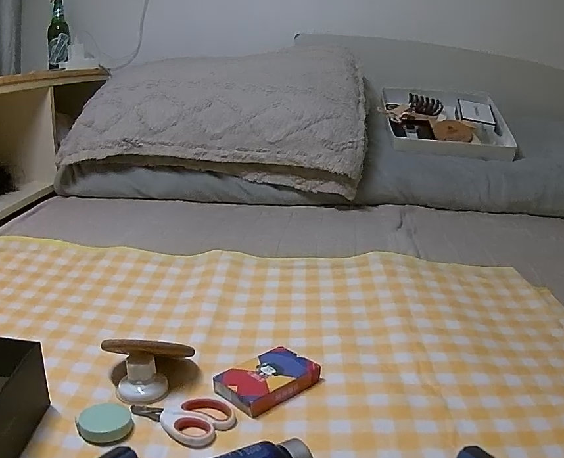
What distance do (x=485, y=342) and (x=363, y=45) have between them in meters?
1.02

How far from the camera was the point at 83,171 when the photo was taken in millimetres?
1121

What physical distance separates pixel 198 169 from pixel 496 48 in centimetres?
93.9

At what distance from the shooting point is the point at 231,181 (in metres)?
1.12

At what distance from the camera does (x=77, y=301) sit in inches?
25.16

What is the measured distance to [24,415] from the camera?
36.5 cm

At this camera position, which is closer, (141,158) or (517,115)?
(141,158)

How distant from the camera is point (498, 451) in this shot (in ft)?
1.20

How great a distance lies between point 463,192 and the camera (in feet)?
3.63

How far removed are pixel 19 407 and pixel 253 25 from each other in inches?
49.63

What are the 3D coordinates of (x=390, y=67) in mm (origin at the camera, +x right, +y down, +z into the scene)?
(302, -474, 1333)

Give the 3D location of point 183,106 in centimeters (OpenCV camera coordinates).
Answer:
(-22.6, -28.9, 109.5)

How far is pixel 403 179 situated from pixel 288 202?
27.2 cm

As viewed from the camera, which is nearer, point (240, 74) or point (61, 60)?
point (240, 74)

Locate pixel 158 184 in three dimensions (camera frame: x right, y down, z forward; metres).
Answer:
(-0.287, -0.110, 1.119)

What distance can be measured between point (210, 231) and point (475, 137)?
0.70m

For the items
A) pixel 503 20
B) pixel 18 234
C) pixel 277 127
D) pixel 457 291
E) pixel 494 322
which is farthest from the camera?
pixel 503 20

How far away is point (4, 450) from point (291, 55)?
1.12 metres

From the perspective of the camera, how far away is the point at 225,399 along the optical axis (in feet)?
1.48

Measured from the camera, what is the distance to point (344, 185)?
3.502 feet

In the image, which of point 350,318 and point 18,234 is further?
point 18,234

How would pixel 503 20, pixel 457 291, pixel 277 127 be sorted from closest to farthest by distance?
pixel 457 291 → pixel 277 127 → pixel 503 20

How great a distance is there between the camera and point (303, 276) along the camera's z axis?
735mm
